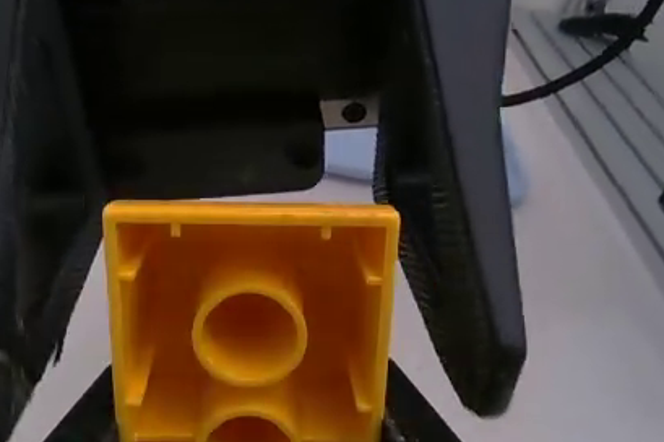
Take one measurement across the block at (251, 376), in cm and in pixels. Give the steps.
Physical size ~ 3.1 cm
Edges: (114, 376), (385, 376)
Size in pixels = 385 - 114 = 271 px
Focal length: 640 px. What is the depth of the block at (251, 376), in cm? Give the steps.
Distance = focal length * physical size / size in pixels = 640 * 3.1 / 271 = 7.3 cm
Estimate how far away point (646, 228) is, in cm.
51.7
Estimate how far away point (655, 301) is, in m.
0.46
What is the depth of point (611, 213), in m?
0.54
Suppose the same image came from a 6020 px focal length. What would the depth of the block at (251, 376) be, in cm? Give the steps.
Distance = focal length * physical size / size in pixels = 6020 * 3.1 / 271 = 68.9 cm
